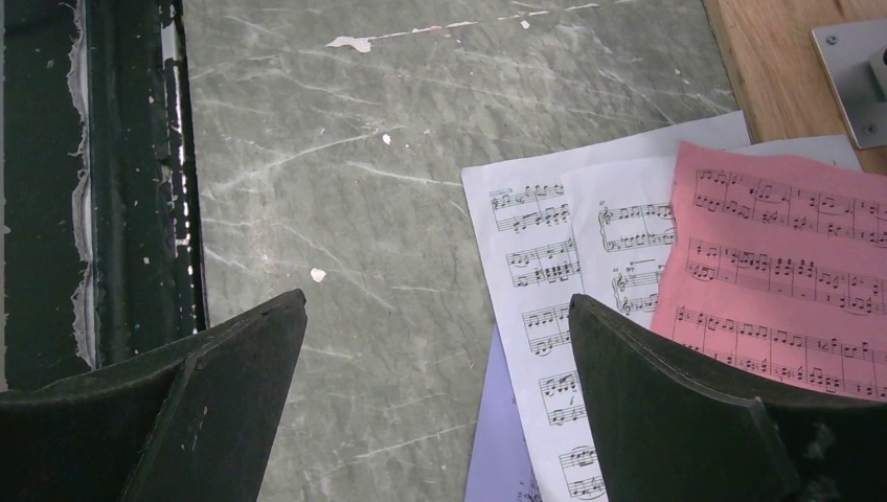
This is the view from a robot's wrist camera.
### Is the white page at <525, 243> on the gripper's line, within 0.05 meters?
Nope.

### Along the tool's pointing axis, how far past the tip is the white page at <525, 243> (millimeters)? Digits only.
119

